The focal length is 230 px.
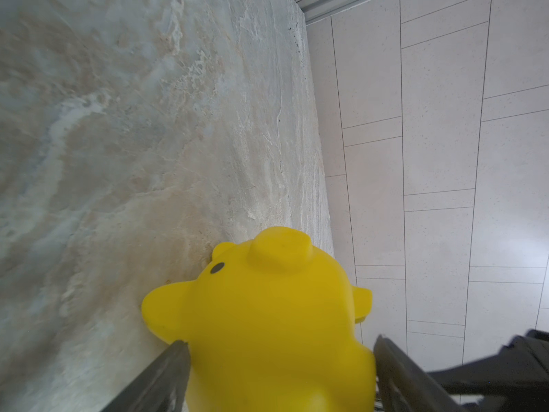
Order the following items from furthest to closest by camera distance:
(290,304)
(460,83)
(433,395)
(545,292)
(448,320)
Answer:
(448,320) > (545,292) > (460,83) > (290,304) > (433,395)

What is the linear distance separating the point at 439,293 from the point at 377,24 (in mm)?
599

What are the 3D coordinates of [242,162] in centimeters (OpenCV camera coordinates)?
(-2.9, -3.6, 21.0)

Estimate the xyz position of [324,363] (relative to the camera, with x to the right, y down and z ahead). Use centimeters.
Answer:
(1.7, 4.9, 7.4)

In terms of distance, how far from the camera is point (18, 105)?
8.4cm

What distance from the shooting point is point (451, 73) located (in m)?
0.44

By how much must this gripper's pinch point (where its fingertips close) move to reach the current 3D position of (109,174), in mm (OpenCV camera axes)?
(-78, -68, 15)

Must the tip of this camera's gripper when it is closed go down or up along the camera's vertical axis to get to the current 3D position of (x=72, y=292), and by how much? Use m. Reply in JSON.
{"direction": "up", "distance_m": 0.023}

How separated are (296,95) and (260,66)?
13.0 centimetres

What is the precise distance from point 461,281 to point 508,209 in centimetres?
18.4

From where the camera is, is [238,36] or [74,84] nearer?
[74,84]

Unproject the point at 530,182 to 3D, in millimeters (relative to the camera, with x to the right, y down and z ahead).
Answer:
(511, -44, 444)

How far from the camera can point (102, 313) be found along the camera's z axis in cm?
9.9

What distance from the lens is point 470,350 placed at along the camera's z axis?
58.8 centimetres

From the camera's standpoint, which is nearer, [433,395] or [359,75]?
[433,395]

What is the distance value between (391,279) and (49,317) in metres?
0.68

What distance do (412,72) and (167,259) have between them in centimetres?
54.8

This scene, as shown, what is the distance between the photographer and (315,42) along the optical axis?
0.51 metres

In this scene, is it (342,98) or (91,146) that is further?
(342,98)

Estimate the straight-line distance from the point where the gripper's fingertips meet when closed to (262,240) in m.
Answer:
0.04

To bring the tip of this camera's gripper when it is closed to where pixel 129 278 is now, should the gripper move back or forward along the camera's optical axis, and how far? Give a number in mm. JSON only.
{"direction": "forward", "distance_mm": 18}

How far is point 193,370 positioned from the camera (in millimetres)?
87

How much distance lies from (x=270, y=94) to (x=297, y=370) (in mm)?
269

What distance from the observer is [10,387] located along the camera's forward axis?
7.4 cm

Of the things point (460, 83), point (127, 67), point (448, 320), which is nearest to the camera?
point (127, 67)

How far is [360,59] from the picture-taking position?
48.9cm

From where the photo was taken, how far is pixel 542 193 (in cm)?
44.2
